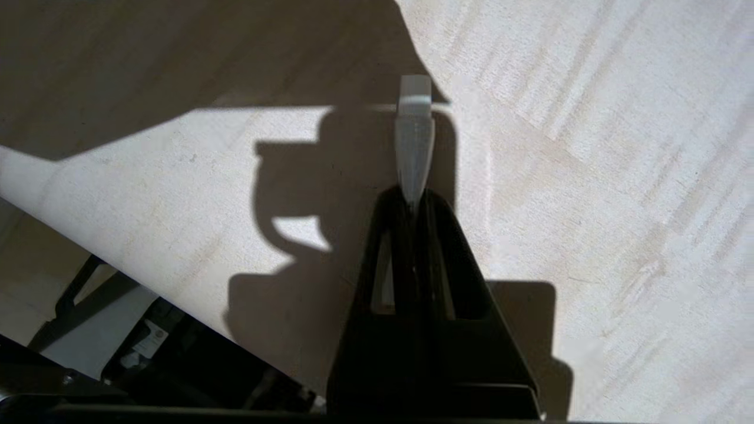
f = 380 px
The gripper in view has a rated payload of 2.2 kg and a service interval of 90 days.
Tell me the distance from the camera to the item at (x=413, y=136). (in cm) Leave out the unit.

11.0

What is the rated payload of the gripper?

The rated payload of the gripper is 2.2 kg.

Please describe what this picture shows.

The picture shows a robotic gripper over a pale, lightly streaked surface marked by dark shadows, with some dark equipment visible beyond the surface's edge at the lower left.

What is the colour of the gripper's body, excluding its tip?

The body of the gripper is black.

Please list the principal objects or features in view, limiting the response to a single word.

Gripper

